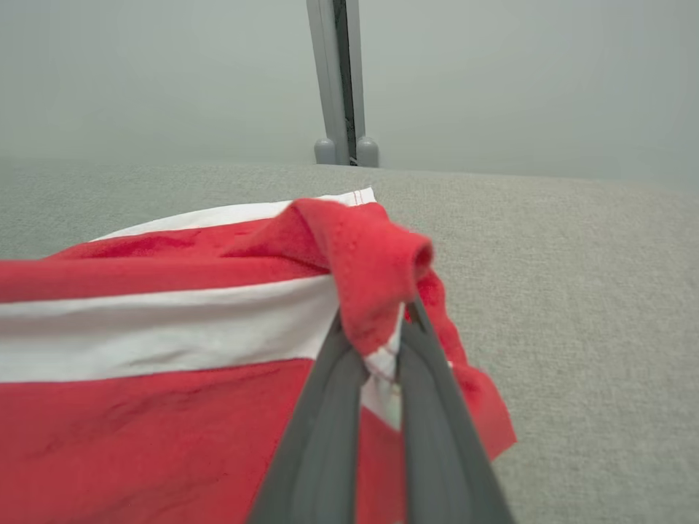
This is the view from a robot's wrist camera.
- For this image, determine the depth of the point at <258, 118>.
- 635 mm.
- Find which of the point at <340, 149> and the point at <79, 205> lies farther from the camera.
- The point at <340, 149>.
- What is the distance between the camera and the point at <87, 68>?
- 628 mm.
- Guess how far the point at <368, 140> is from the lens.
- 626 mm.
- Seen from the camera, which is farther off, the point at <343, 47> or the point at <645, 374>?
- The point at <343, 47>.
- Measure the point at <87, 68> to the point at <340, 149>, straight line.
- 452 mm.
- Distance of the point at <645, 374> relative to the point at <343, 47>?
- 562 mm.
